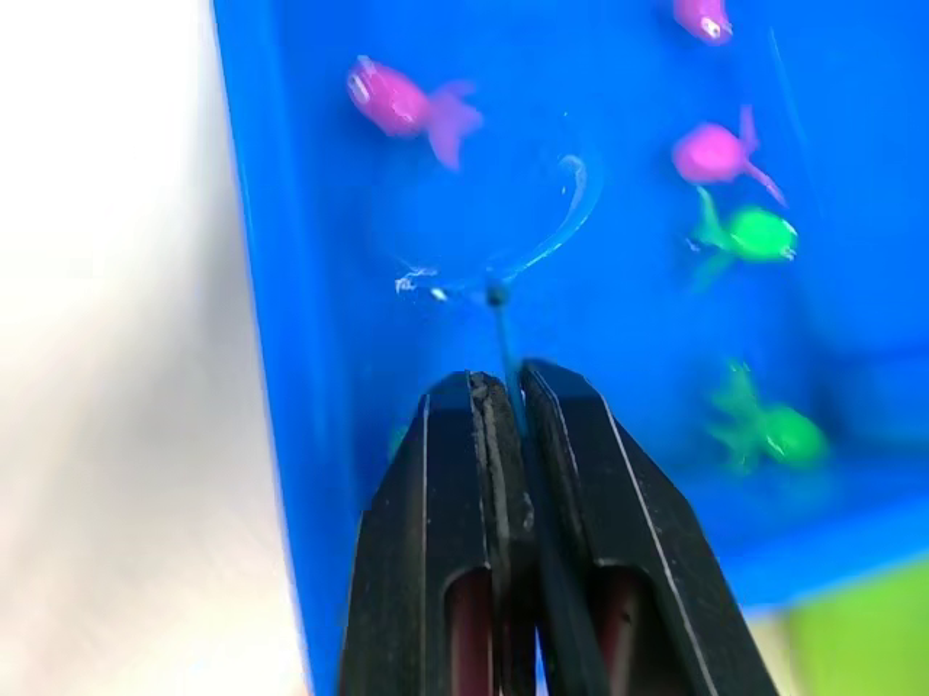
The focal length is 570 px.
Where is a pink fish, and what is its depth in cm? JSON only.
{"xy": [385, 94], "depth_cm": 14.4}
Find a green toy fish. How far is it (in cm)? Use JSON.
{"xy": [775, 431], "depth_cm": 15.9}
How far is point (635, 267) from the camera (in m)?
0.16
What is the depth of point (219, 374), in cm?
14.9
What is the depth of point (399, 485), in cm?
6.6
